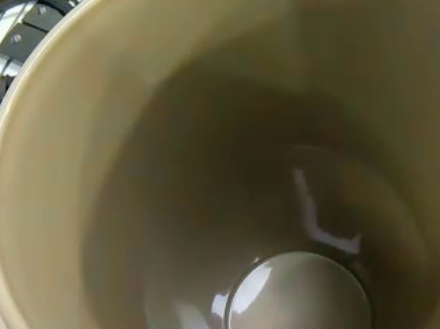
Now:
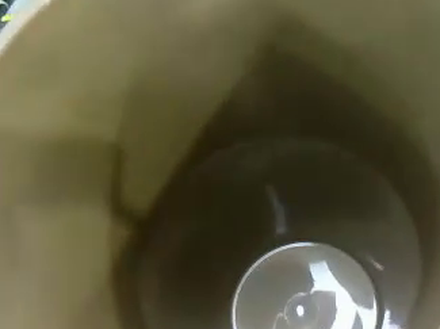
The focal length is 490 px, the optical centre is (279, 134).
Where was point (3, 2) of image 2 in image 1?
out of view
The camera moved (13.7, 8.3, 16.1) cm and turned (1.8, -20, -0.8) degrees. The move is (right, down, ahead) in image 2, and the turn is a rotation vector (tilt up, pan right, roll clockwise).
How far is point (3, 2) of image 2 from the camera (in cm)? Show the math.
Match in image 1: out of view, so can't triangulate
Depth: about 58.1 cm
